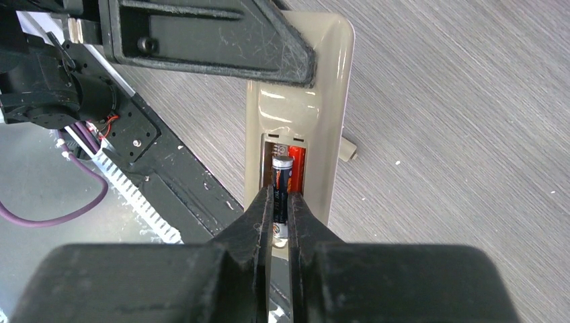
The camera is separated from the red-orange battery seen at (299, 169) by 0.15m.
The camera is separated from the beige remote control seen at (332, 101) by 0.13m.
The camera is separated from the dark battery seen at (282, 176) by 0.14m.
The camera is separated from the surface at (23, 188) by 0.47m.
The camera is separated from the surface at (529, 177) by 0.33m.
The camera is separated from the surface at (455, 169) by 0.35m.
